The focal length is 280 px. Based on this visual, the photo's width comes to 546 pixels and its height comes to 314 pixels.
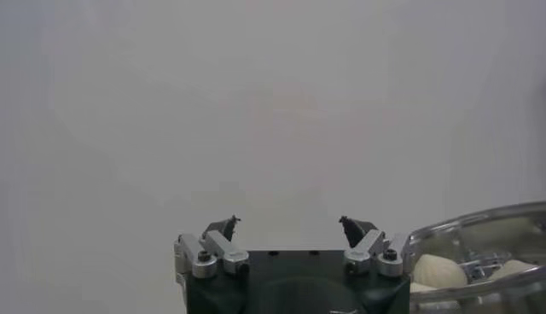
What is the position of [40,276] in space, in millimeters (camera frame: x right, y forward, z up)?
(-468, 556, -237)

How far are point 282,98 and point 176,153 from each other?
28.1 cm

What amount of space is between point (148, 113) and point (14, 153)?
0.278 meters

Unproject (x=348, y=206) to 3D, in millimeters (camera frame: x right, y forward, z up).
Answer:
(176, 667, -115)

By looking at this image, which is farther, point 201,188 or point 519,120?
point 519,120

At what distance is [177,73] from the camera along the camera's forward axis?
65.1 centimetres

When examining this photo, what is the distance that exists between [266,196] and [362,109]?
0.329 meters

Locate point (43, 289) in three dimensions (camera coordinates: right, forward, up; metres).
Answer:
(-0.461, 0.554, -0.261)

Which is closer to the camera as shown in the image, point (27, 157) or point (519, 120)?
point (27, 157)

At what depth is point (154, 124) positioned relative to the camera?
0.628 meters

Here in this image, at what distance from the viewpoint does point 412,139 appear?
727 millimetres

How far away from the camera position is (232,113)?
2.164 ft

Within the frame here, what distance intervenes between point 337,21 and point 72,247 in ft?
2.675

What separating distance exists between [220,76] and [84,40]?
313 mm

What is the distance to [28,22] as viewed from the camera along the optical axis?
2.016ft

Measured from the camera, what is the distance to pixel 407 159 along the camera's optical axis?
2.340 feet

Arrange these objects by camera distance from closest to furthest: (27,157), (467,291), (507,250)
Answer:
(467,291)
(507,250)
(27,157)

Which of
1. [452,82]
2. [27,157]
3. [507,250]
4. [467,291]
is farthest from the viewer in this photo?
[452,82]

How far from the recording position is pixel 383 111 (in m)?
0.725

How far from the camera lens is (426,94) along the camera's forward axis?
0.759 meters

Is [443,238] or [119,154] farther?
[119,154]

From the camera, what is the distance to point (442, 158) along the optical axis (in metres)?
0.730

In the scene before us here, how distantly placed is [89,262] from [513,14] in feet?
4.337
